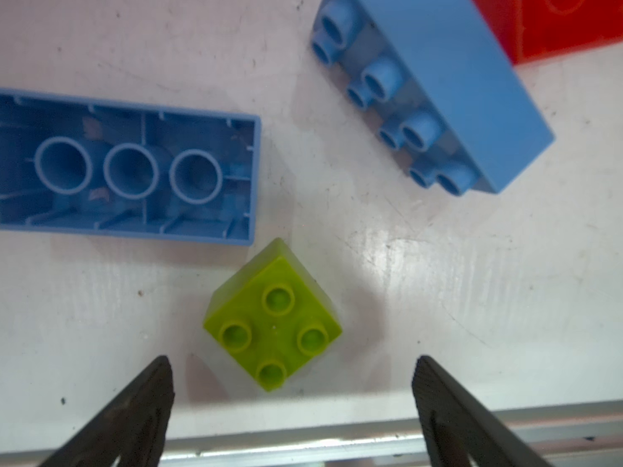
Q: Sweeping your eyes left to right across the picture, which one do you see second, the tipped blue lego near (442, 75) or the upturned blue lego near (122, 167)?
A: The tipped blue lego
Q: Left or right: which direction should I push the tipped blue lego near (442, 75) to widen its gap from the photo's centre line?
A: Right
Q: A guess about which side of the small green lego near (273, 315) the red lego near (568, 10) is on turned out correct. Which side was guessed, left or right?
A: Right
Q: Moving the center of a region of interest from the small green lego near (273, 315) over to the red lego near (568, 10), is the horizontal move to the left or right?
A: Right
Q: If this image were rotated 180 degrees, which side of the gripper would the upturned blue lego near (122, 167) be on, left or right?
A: Right
